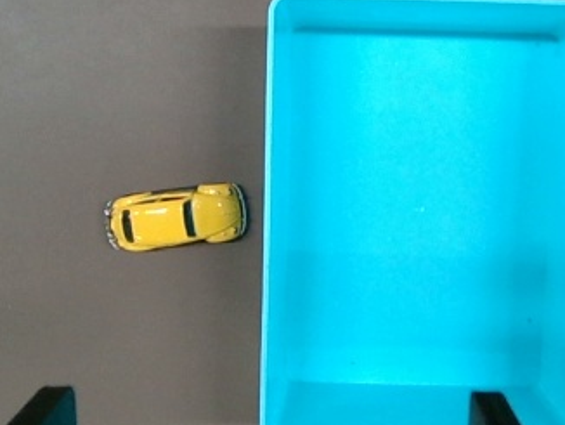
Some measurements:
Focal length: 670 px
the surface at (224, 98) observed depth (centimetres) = 55.2
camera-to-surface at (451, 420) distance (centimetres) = 51.7
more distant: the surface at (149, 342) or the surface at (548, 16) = surface at (149, 342)
